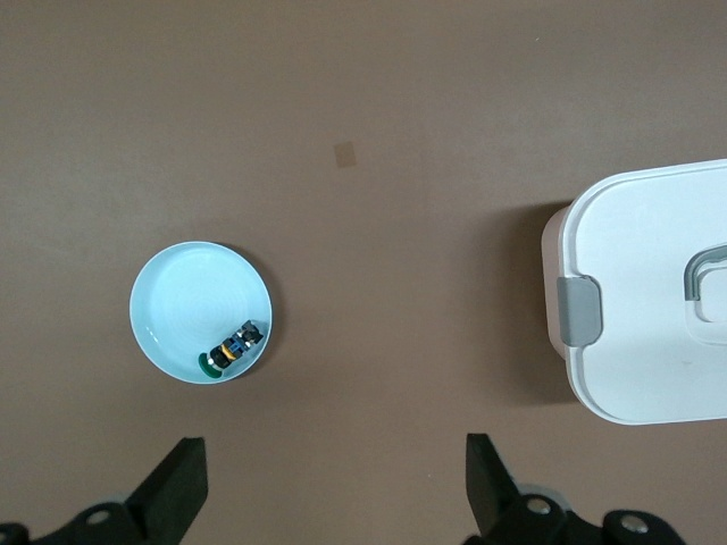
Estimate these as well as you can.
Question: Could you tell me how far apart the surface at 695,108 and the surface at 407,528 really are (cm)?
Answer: approximately 64.5 centimeters

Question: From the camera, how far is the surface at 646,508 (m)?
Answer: approximately 0.577 meters

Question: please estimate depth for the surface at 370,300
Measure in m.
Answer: approximately 0.565 meters

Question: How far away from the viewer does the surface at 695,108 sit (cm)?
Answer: approximately 51.8 centimeters

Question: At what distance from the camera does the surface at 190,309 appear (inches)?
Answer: approximately 22.7 inches

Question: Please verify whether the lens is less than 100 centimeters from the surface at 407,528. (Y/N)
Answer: Y

